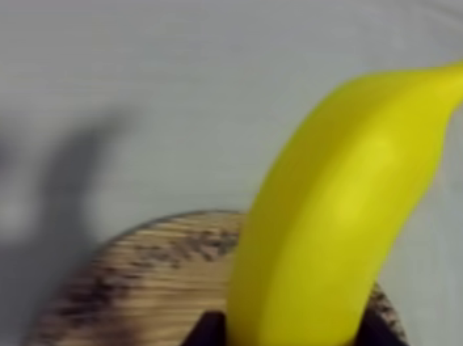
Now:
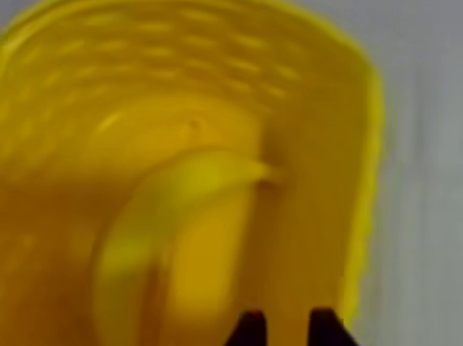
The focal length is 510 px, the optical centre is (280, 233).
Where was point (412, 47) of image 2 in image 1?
out of view
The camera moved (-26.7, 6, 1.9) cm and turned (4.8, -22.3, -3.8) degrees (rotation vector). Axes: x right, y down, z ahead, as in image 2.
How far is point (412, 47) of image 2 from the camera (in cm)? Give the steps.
In image 1: out of view, so can't triangulate
Estimated depth ≈ 36.1 cm
